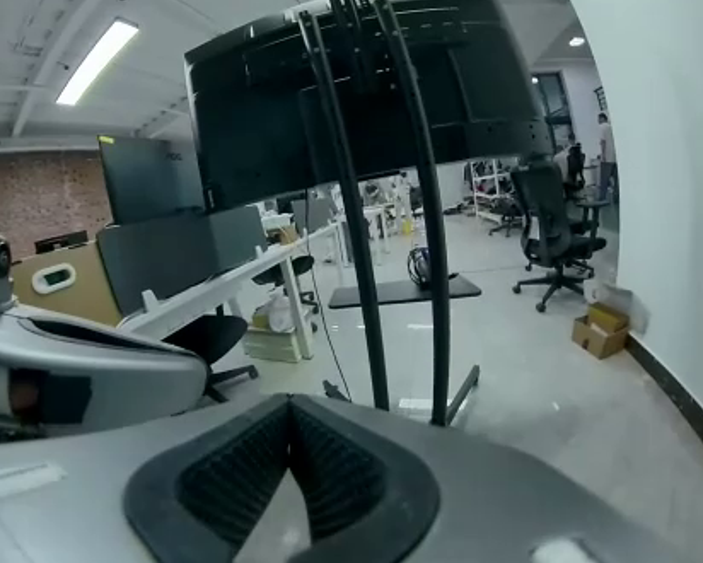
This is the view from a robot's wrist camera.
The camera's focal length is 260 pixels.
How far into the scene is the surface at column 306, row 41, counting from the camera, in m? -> 0.533 meters or so.
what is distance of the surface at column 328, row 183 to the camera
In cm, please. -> Estimated at 72.3 centimeters.
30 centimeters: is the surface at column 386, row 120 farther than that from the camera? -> Yes.
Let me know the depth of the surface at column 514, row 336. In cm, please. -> Close to 151.8 centimeters.
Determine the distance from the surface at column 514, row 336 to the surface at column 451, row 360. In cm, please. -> That's roughly 47.3 centimeters.
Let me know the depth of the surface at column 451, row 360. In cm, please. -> It's roughly 141.8 centimeters from the lens.
